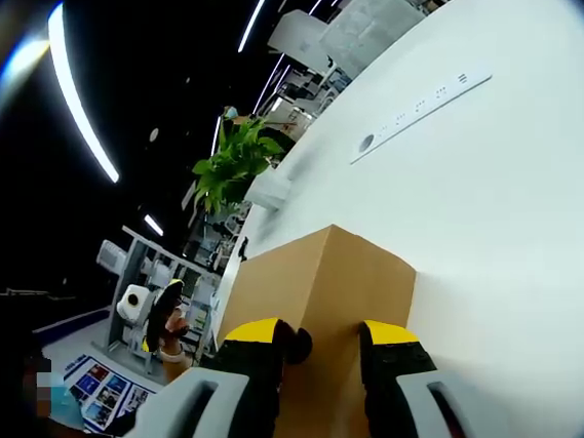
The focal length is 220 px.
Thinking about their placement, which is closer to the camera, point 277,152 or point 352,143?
point 352,143

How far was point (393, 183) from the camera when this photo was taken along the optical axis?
0.809ft

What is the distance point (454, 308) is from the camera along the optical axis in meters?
0.112

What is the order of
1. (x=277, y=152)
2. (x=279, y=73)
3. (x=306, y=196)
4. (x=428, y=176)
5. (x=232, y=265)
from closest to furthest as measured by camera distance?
(x=428, y=176)
(x=306, y=196)
(x=277, y=152)
(x=232, y=265)
(x=279, y=73)

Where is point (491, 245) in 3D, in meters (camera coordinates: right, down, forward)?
(0.139, 0.018, 0.103)

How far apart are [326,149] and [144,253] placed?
2.682m

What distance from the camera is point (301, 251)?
6.17 inches

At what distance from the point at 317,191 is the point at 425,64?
1.233 feet

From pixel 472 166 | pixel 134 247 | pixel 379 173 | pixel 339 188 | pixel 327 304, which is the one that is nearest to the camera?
pixel 327 304

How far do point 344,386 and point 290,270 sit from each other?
0.091m

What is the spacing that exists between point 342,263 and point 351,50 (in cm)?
97.1

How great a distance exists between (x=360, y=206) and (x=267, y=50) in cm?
620.6

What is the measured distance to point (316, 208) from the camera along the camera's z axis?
1.467 ft

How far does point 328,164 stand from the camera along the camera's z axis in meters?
0.513

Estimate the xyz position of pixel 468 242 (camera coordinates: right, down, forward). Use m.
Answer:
(0.133, 0.017, 0.123)

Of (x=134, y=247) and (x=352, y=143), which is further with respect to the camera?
(x=134, y=247)

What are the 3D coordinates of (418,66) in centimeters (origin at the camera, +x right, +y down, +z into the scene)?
(24.6, -31.7, 30.2)

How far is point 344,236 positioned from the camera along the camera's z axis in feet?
0.453

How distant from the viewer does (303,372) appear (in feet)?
0.321

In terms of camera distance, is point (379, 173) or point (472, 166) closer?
point (472, 166)

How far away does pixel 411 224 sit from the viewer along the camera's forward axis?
0.192 meters

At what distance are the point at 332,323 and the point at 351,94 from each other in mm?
767

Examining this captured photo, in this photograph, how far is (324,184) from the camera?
47.3 cm
